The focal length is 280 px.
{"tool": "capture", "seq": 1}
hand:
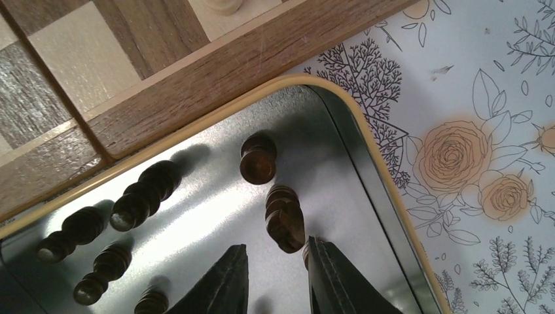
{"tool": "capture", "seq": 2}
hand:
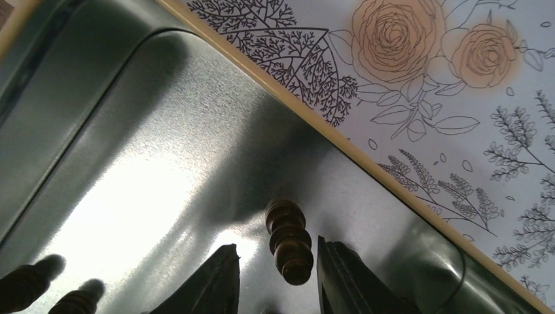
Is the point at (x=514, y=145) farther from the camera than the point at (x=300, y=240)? yes
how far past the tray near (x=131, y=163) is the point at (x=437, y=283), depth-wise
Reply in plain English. Looks like 2.2 centimeters.
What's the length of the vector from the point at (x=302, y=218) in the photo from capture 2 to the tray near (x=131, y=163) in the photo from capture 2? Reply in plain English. Approximately 7.5 centimeters.
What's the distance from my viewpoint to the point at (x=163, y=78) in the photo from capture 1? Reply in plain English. It's roughly 10.5 centimeters from the lens.
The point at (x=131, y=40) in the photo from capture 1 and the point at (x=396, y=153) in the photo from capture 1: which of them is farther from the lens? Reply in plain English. The point at (x=396, y=153) in the photo from capture 1, I'd say.
